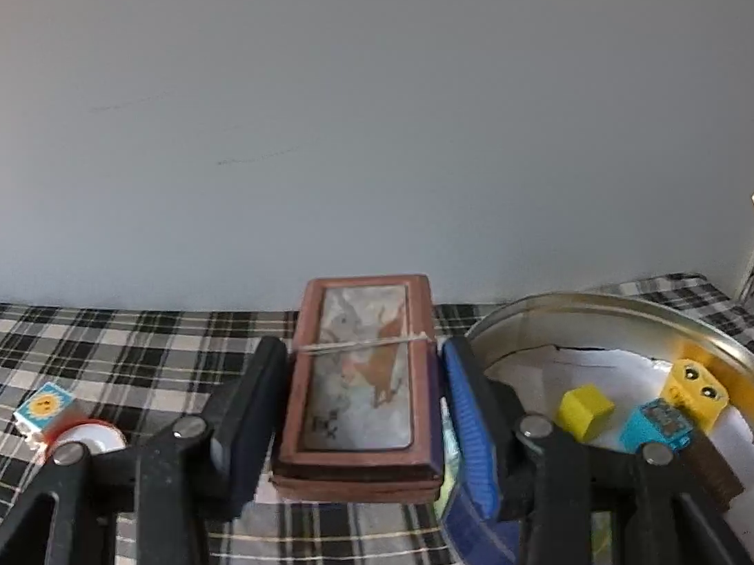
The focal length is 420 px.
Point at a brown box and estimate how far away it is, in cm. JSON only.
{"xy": [361, 424], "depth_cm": 9.4}
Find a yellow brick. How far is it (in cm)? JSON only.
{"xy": [583, 412], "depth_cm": 22.6}
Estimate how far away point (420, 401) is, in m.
0.098
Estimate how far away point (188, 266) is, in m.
0.355
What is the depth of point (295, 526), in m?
0.186
